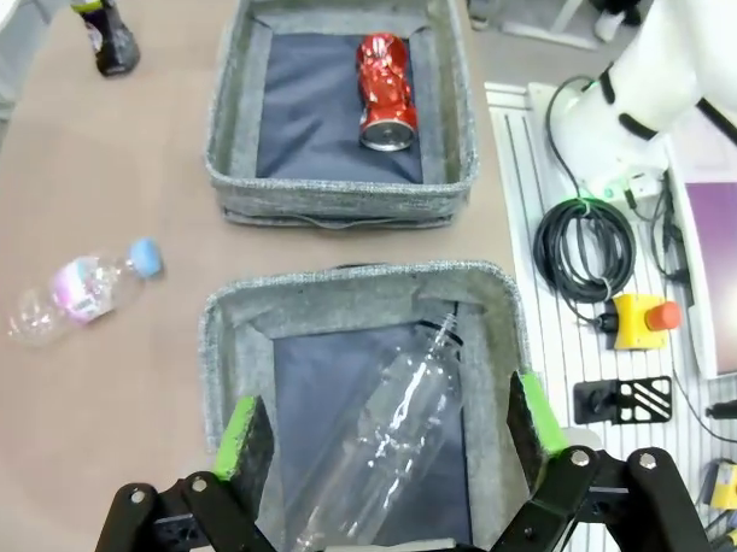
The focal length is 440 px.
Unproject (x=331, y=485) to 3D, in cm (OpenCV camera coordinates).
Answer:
(-3.2, 17.6, 33.8)

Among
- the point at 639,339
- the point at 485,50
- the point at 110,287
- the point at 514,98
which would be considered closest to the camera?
the point at 110,287

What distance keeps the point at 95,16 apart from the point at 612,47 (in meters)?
2.218

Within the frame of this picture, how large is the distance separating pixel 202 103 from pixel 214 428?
33.7 cm

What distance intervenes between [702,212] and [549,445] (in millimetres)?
694

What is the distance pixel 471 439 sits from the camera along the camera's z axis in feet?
1.141

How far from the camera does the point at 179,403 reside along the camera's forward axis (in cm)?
34.8

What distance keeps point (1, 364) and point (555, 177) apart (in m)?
0.746

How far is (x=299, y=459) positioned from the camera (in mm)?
341

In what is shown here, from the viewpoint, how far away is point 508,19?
1.625 metres

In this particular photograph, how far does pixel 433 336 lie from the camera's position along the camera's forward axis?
37.6 cm

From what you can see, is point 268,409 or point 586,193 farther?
point 586,193

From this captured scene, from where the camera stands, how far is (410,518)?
0.337m

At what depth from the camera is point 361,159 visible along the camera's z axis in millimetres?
417

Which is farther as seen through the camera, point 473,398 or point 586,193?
point 586,193

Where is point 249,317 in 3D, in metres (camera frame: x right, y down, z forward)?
(-0.096, 0.033, 0.342)

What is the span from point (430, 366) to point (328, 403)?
0.093 m

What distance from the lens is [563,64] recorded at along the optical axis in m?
1.639

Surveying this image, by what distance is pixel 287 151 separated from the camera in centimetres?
41.0

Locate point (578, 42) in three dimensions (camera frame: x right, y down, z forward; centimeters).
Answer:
(98.3, -110.1, 168.4)

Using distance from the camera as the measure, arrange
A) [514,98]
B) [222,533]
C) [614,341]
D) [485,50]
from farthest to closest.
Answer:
[485,50]
[514,98]
[614,341]
[222,533]

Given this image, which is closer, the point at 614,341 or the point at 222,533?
the point at 222,533

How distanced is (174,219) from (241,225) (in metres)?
0.069
